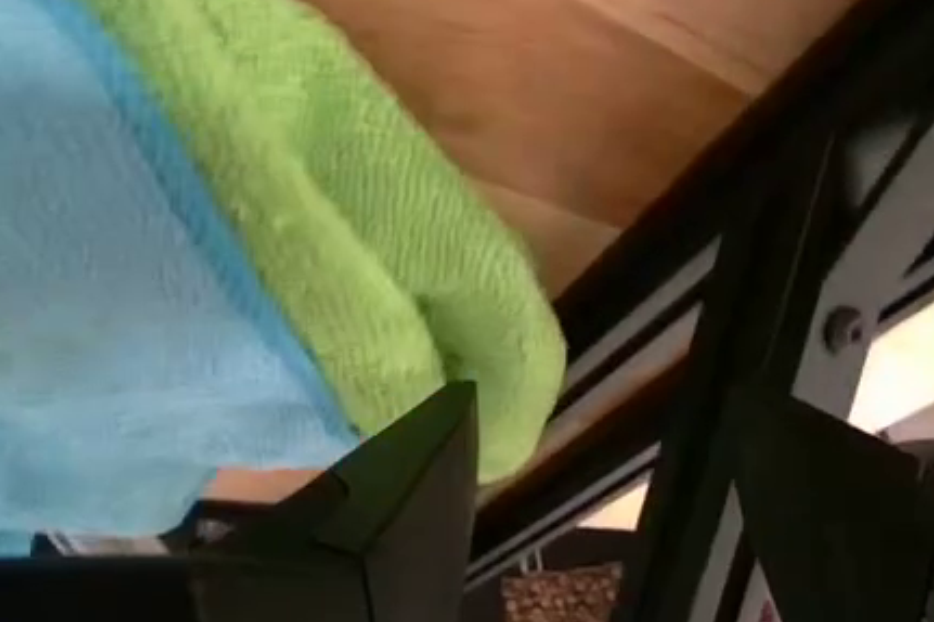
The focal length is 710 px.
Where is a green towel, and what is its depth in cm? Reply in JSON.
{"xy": [362, 224], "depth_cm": 11.3}
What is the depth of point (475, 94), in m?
0.133
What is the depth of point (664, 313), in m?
0.167
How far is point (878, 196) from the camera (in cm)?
12.2
